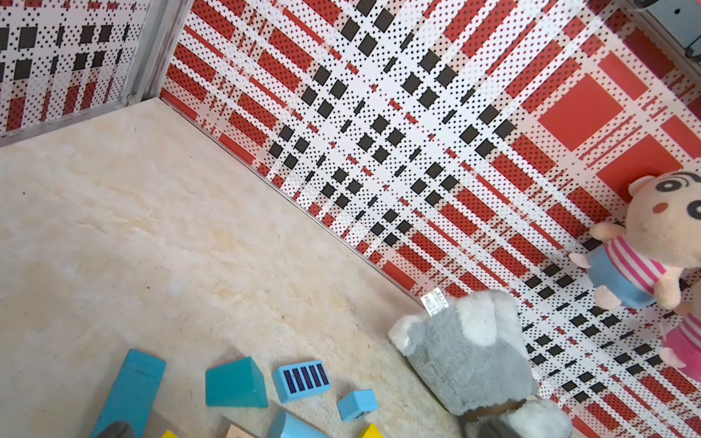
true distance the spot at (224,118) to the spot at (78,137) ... 24cm
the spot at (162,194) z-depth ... 39cm
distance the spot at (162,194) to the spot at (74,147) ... 10cm
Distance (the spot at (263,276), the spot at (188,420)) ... 18cm
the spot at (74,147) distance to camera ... 35cm
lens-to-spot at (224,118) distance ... 58cm
